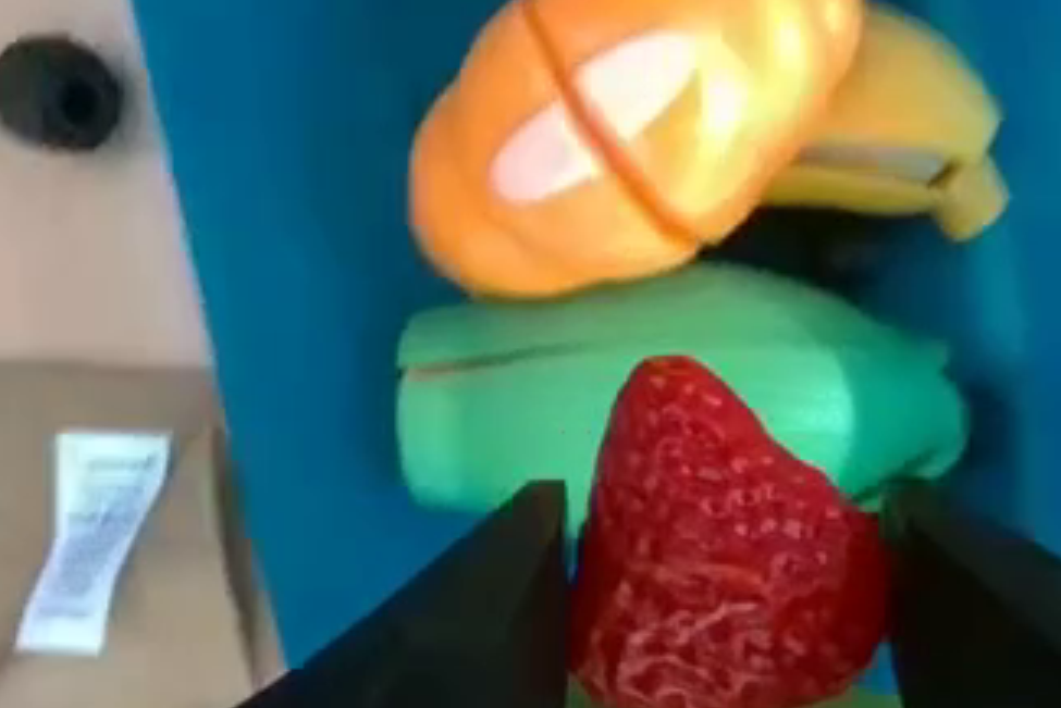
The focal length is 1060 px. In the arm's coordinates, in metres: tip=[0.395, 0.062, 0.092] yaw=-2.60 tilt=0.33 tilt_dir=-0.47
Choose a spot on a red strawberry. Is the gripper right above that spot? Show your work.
Red strawberry: pixel (729, 585)
Where the gripper would land: (740, 524)
Gap right in the image ~ 0.000 m
Gap up in the image ~ -0.002 m
Image right, in the arm's axes = (cos(yaw), sin(yaw)) = (cos(-2.60), sin(-2.60)) = (-0.857, -0.516)
Image up, in the arm's axes = (-sin(yaw), cos(yaw)) = (0.516, -0.857)
Move = gap right * image right + gap up * image up = 0.000 * (-0.857, -0.516) + (-0.002) * (0.516, -0.857) = (-0.001, 0.002) m
New position = tip + move = (0.395, 0.062) + (-0.001, 0.002) = (0.394, 0.064) m
Distance to move = sqrt((-0.001)**2 + 0.002**2) = 0.002 m
Lined up (within 0.02 m)? 0.002 < 0.02, so yes
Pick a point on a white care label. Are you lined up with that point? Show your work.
White care label: pixel (112, 461)
Where the gripper would land: (740, 524)
Gap right in the image ~ -0.139 m
Gap up in the image ~ -0.016 m (as if seen from straight overhead; perspective puts the point's pixel above the landing spot)
Image right, in the arm's axes = (cos(yaw), sin(yaw)) = (cos(-2.60), sin(-2.60)) = (-0.857, -0.516)
Image up, in the arm's axes = (-sin(yaw), cos(yaw)) = (0.516, -0.857)
Move = gap right * image right + gap up * image up = -0.139 * (-0.857, -0.516) + (-0.016) * (0.516, -0.857) = (0.111, 0.085) m
New position = tip + move = (0.395, 0.062) + (0.111, 0.085) = (0.506, 0.147) m
Distance to move = sqrt(0.111**2 + 0.085**2) = 0.140 m
Lined up (within 0.02 m)? 0.140 >= 0.02, so no
